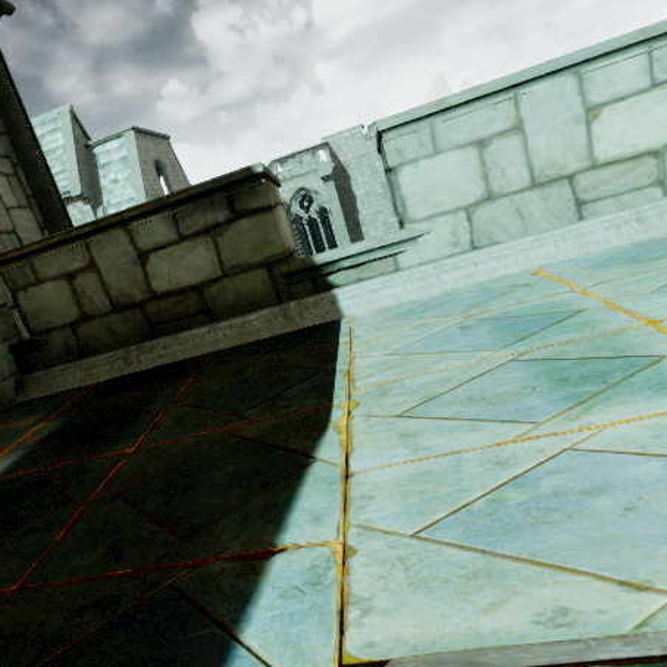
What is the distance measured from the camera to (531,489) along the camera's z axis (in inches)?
52.7

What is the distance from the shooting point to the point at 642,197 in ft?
11.5

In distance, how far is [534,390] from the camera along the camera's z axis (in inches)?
72.3

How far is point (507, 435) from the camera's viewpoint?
1.60 metres

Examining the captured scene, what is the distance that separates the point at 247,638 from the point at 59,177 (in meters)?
33.3

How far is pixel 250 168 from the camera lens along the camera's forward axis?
3526mm

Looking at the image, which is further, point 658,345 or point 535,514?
point 658,345

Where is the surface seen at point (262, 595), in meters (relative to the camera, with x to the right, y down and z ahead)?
(-0.19, 0.67, 1.20)

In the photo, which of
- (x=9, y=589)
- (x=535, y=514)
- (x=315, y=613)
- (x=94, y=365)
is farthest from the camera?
(x=94, y=365)

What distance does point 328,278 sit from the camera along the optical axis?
3752 millimetres

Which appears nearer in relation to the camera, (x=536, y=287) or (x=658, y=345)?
(x=658, y=345)

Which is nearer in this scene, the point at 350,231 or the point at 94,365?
the point at 94,365

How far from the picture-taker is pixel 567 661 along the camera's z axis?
3.37ft

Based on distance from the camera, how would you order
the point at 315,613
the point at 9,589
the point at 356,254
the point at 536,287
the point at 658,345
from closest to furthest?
the point at 315,613 < the point at 9,589 < the point at 658,345 < the point at 536,287 < the point at 356,254

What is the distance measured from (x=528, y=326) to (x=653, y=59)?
2212 millimetres

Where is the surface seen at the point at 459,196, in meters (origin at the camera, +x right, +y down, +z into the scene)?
(0.89, -1.01, 3.53)

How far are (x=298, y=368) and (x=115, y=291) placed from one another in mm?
2069

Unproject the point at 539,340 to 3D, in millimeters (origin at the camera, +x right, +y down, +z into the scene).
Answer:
(917, 26, 2243)

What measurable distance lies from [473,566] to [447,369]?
115 centimetres

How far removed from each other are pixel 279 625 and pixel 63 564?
898 mm

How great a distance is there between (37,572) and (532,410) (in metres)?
1.78

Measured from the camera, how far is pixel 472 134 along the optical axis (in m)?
3.41

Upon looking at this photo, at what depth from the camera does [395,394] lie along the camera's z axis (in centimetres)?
210
